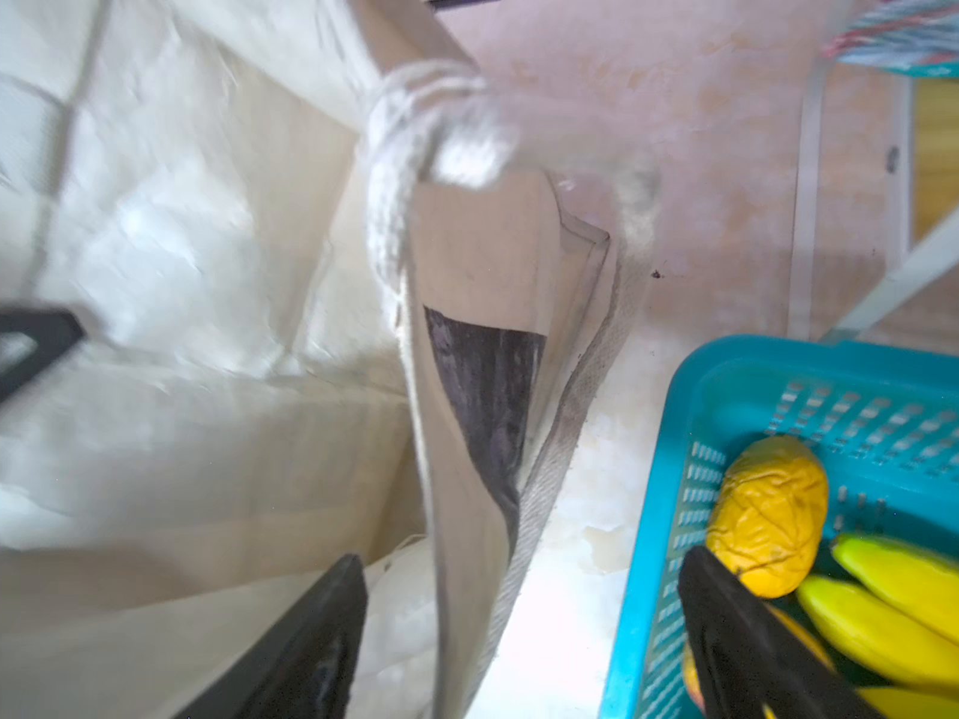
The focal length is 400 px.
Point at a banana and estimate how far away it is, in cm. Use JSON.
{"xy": [868, 630], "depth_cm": 19.6}
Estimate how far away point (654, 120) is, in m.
0.350
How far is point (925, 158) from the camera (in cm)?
12.4
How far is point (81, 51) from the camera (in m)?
0.146
